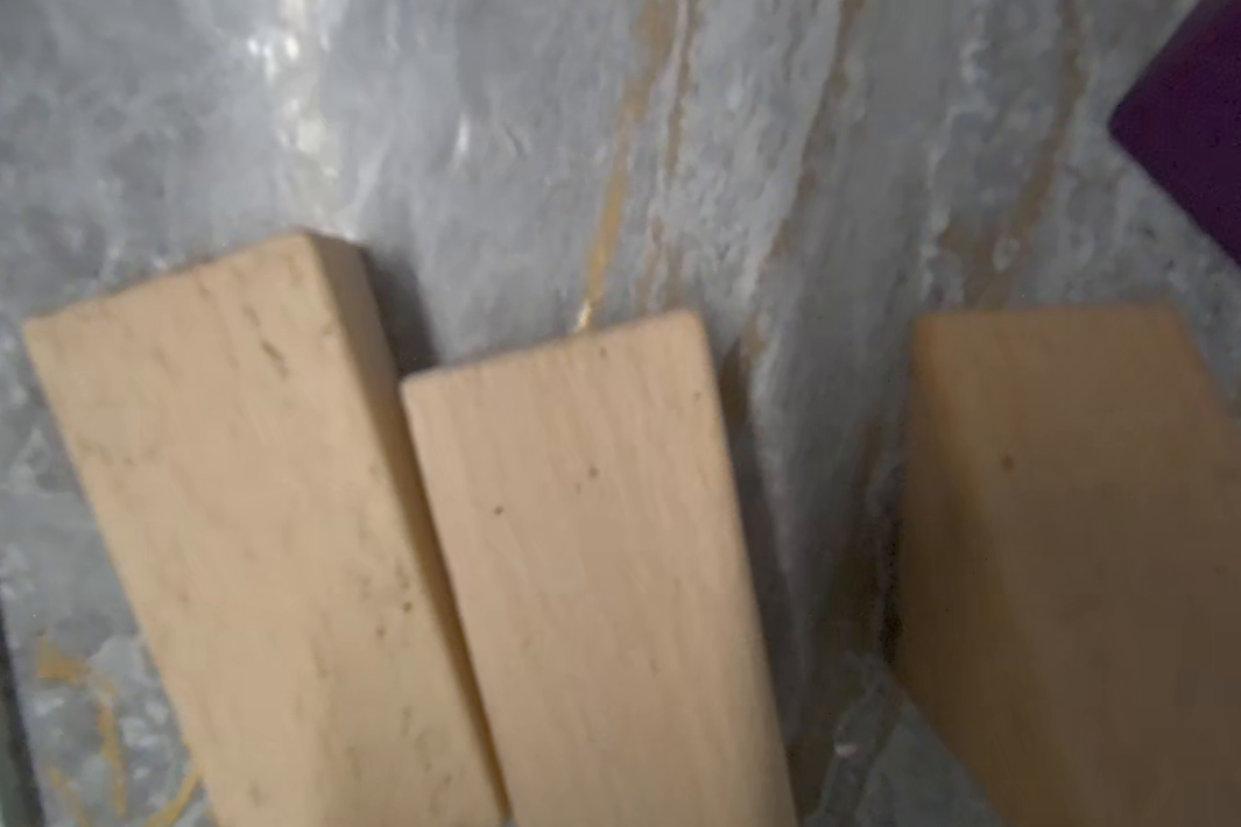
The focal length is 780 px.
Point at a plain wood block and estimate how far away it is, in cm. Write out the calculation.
Position in the image: (565, 439)
Edges: (474, 665), (753, 600)
Span in the image = sqrt((753 - 474)^2 + (665 - 600)^2) = 286 px
True span: about 2.8 cm
Depth = focal length * true span / span in the image = 780 * 2.8 / 286 = 7.6 cm
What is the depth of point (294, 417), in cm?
7.4
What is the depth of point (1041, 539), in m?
0.07
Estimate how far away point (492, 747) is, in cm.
8.1
